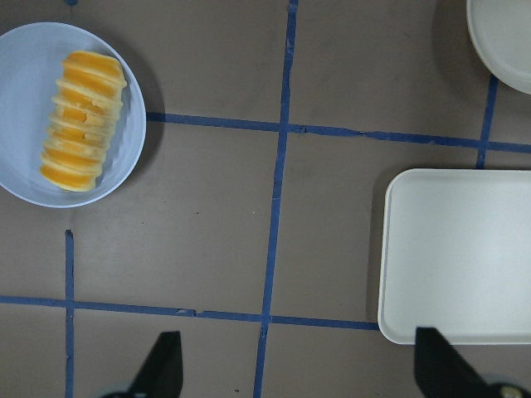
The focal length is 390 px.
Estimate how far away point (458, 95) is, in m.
0.44
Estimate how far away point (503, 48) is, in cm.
42.7
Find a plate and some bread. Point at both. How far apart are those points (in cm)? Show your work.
Plate: pixel (34, 49), depth ~ 42.6 cm
Bread: pixel (87, 101), depth ~ 40.0 cm
Offset across the image ~ 9.7 cm
Depth offset = 42.6 - 40.0 = 2.6 cm
Distance = sqrt(offset across the image**2 + depth offset**2) = sqrt(9.7**2 + 2.6**2) = 10.0 cm
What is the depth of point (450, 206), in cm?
46.2
